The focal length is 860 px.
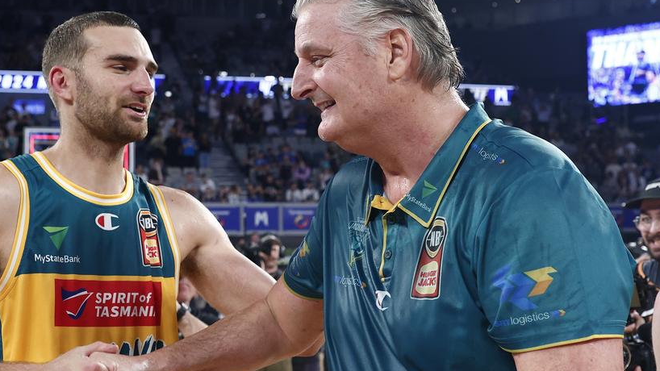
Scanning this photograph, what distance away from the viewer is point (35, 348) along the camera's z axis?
272 cm

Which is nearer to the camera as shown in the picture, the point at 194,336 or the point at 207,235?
the point at 194,336

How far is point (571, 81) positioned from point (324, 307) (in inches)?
1170

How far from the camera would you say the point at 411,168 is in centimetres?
196

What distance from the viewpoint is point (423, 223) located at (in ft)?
5.93

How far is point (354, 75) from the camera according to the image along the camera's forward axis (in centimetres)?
189

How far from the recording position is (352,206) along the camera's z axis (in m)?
2.11

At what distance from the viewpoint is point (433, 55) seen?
75.5 inches

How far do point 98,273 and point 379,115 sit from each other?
135 centimetres

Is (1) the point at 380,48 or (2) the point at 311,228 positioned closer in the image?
(1) the point at 380,48

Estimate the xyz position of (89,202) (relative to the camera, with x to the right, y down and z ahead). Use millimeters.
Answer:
(-809, 58, 2885)

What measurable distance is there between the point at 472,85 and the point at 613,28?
4.66 metres

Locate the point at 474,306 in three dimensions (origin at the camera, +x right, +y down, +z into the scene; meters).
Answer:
(0.28, 0.24, 1.68)

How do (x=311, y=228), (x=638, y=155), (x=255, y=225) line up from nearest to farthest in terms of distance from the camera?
1. (x=311, y=228)
2. (x=255, y=225)
3. (x=638, y=155)

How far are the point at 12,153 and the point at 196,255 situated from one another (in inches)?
640

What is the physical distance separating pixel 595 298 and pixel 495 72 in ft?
99.3

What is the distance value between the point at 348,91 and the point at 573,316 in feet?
2.28

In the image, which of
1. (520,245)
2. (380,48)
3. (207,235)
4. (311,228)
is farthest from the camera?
(207,235)

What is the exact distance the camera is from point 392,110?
1.90m

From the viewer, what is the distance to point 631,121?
27.4m

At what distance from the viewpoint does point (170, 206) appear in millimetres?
3139

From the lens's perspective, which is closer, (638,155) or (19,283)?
(19,283)

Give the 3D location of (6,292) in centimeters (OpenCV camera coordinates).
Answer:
(-102, 34, 270)
